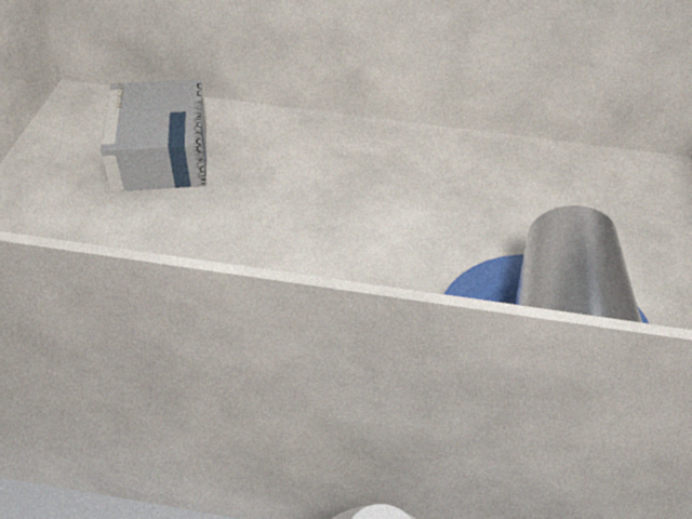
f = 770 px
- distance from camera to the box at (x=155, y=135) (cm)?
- 61.6 centimetres
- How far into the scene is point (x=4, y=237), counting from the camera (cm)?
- 29.9 centimetres
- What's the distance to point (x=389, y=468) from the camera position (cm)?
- 38.0 centimetres
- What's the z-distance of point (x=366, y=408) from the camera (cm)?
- 34.3 centimetres
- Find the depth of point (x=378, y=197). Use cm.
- 64.1 centimetres
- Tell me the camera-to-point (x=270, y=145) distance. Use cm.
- 68.3 centimetres
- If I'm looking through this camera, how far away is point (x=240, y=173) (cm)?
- 65.6 centimetres
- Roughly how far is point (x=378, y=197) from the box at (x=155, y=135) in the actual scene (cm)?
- 18.8 centimetres
